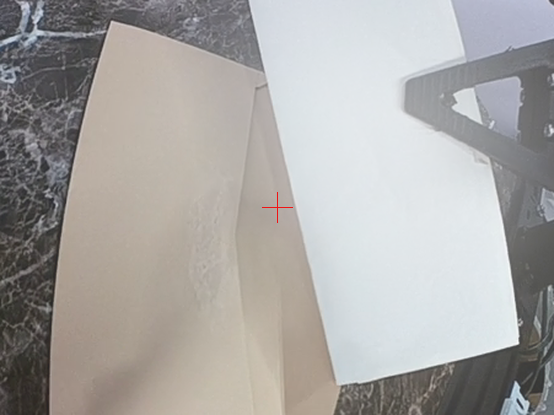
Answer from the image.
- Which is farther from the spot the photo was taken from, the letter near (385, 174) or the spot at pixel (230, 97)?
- The spot at pixel (230, 97).
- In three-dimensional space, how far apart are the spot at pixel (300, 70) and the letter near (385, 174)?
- 0.059 meters.
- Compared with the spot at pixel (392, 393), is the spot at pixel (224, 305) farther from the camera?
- No.
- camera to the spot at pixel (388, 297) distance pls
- 0.179 meters.
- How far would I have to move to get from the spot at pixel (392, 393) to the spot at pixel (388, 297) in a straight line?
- 0.093 meters.
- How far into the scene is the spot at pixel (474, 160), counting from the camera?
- 0.169 meters.
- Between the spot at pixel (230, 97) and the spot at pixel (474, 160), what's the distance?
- 0.138 meters.
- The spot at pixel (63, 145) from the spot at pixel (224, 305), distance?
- 0.105 meters.
